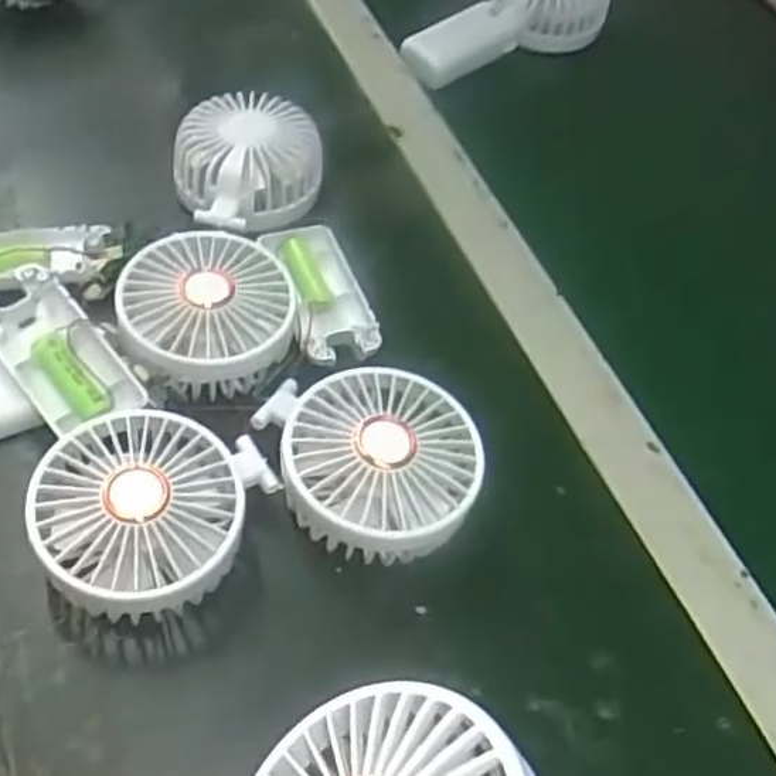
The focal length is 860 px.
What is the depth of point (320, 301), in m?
0.457
